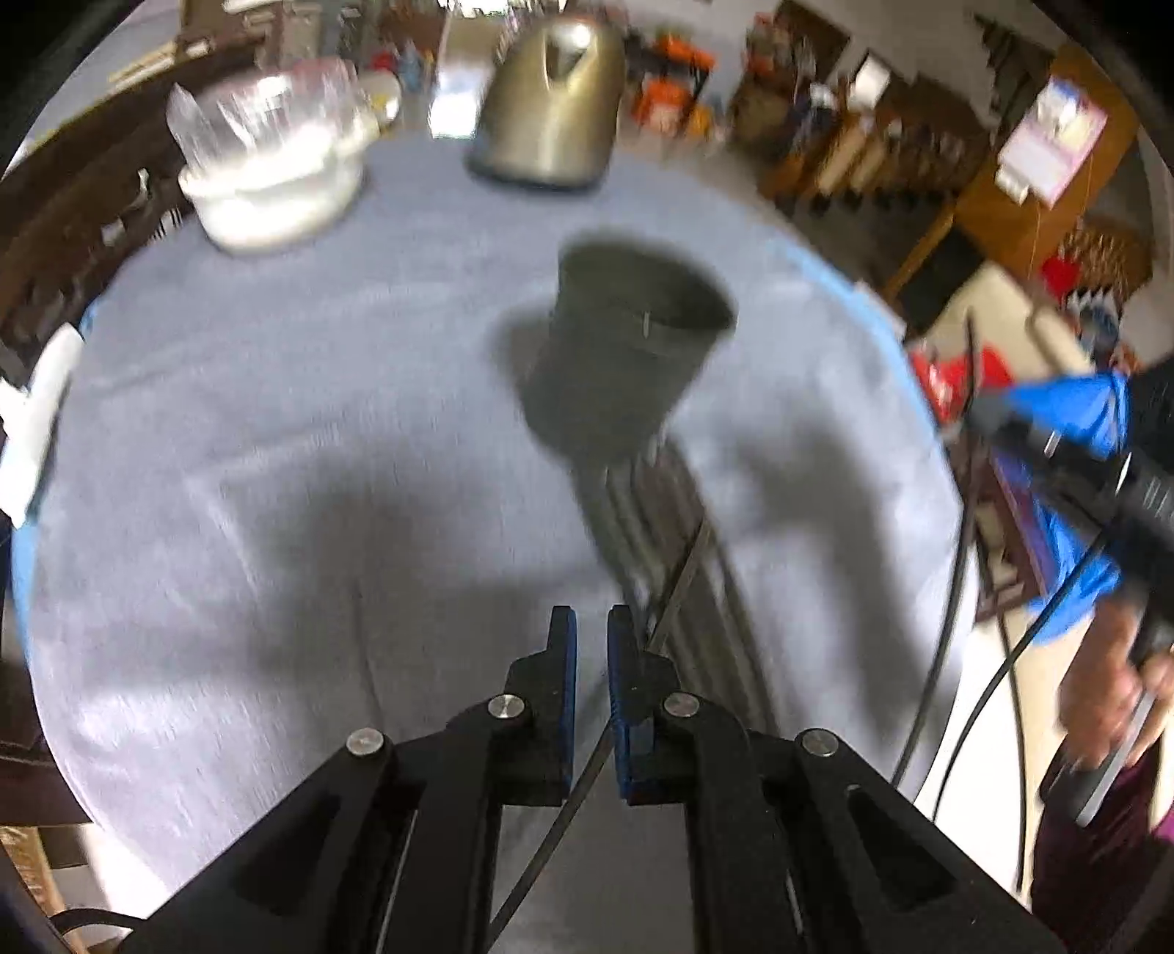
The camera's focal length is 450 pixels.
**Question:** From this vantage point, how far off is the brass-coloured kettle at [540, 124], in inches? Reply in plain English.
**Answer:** Along the camera's viewing axis, the brass-coloured kettle at [540, 124] is 12.8 inches out.

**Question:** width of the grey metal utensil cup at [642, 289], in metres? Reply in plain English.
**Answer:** The true width of the grey metal utensil cup at [642, 289] is 0.068 metres.

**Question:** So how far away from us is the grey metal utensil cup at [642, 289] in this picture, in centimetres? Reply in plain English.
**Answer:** The depth of the grey metal utensil cup at [642, 289] is 19.6 centimetres.

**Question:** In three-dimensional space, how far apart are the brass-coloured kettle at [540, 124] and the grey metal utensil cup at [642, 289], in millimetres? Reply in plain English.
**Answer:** The brass-coloured kettle at [540, 124] and the grey metal utensil cup at [642, 289] are 308 millimetres apart.

